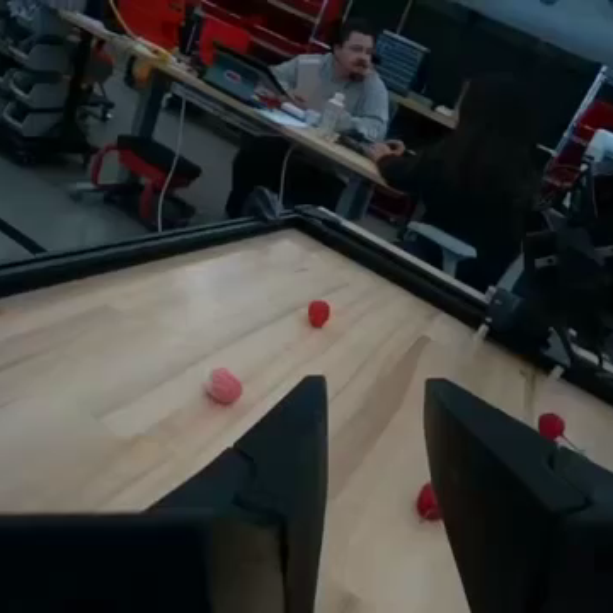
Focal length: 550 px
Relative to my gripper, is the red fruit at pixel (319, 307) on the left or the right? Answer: left
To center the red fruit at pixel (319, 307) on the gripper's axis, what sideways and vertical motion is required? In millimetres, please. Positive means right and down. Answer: [-18, 131]
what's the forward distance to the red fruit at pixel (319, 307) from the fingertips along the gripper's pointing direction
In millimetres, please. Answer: 428
